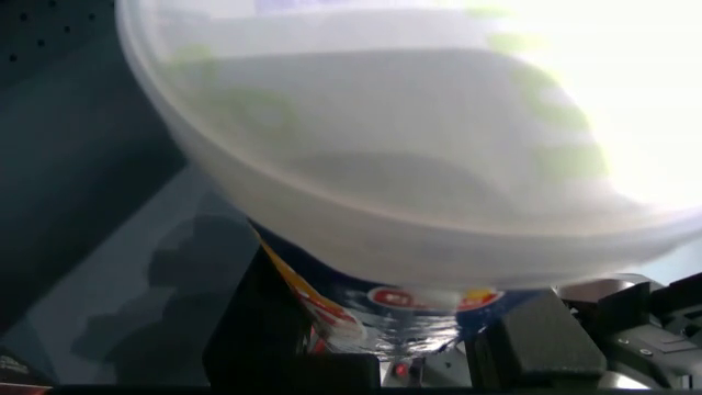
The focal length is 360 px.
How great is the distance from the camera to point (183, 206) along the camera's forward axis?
25.6 cm

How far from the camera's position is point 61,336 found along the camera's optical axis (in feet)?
0.667

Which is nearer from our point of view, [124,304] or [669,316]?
[124,304]

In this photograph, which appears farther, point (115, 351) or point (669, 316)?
point (669, 316)

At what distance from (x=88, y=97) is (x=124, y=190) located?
0.304 feet

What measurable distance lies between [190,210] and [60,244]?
0.078 metres

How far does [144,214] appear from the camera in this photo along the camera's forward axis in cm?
24.7

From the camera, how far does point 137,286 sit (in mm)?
225

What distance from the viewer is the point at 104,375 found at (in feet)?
0.651

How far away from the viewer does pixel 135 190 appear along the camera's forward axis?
254 millimetres

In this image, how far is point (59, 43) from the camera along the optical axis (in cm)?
28.9

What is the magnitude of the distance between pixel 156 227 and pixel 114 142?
8.0cm

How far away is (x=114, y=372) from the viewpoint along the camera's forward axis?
20.1 cm

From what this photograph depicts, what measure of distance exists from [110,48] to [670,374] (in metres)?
0.625

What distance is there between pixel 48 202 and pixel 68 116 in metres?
0.074

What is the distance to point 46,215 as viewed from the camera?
0.233 meters

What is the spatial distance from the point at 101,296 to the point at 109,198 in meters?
0.069

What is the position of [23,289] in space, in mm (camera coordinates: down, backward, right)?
(53, -211, -191)

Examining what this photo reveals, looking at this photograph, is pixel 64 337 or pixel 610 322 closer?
pixel 64 337

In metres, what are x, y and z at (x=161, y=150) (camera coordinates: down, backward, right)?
(-0.037, -0.274, -0.142)

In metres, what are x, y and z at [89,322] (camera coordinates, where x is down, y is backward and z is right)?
(0.072, -0.210, -0.152)
